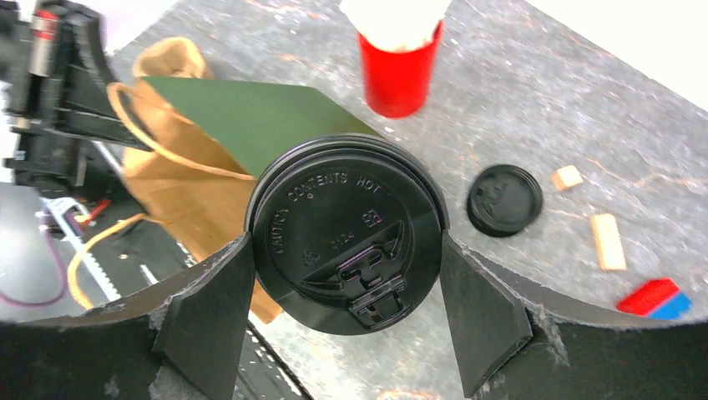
### Before the grasp: does the loose lid near (503, 200) fit within a 70 millimeters grip aperture?
no

### distance camera the loose lid near (503, 200)
In millimetres, please. Just the number.
481

